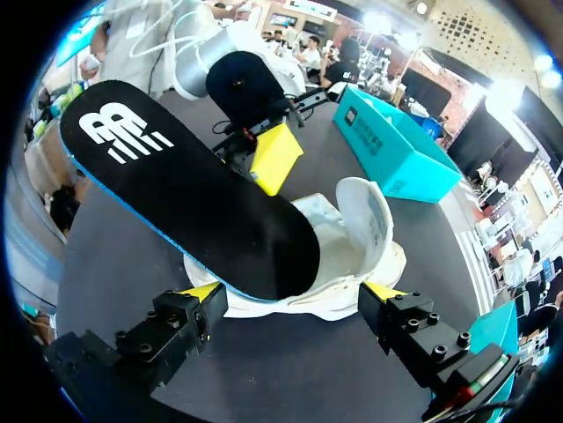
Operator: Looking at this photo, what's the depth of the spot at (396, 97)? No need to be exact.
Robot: 150 in
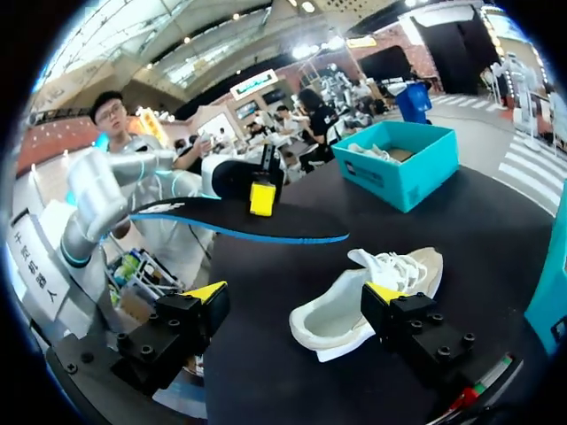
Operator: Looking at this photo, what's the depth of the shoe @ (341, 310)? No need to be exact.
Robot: 11 in
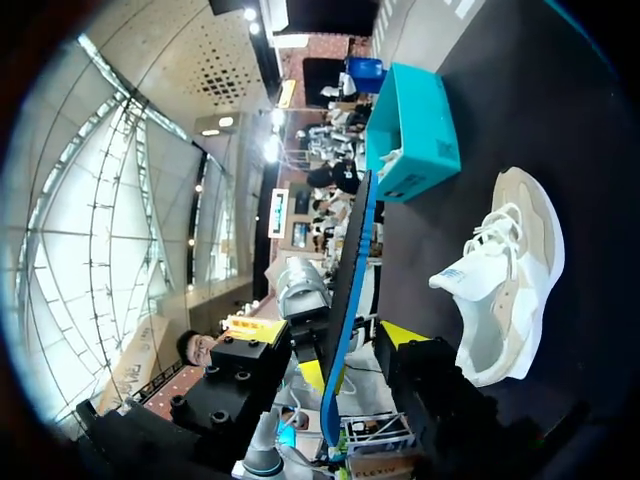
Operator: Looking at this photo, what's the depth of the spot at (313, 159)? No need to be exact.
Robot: 233 in
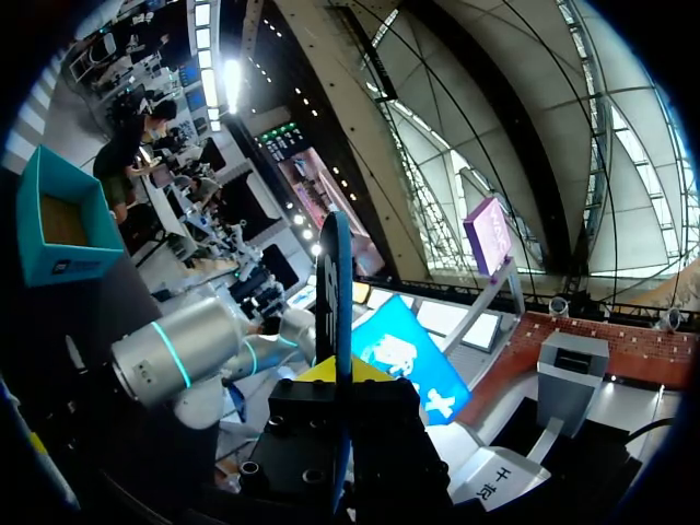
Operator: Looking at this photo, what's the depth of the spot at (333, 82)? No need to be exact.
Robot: 167 in
